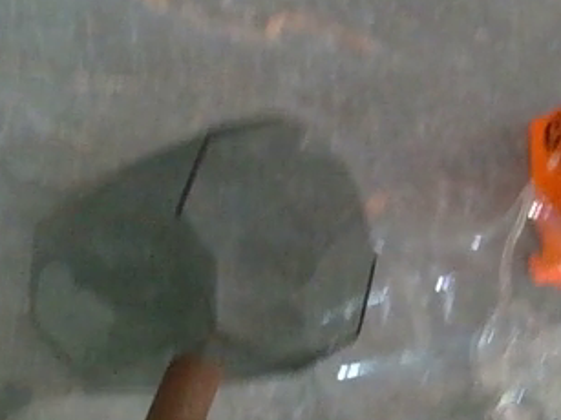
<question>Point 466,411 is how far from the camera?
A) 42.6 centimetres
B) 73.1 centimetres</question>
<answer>A</answer>
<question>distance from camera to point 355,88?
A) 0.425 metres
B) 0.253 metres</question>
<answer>A</answer>
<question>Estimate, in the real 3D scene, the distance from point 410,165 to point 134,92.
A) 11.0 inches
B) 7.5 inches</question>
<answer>B</answer>
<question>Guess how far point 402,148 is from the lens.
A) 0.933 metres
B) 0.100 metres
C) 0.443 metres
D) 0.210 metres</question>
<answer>C</answer>
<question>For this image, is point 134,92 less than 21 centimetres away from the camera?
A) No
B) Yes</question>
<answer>A</answer>
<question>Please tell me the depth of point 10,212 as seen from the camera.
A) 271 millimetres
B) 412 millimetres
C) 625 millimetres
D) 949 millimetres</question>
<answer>A</answer>
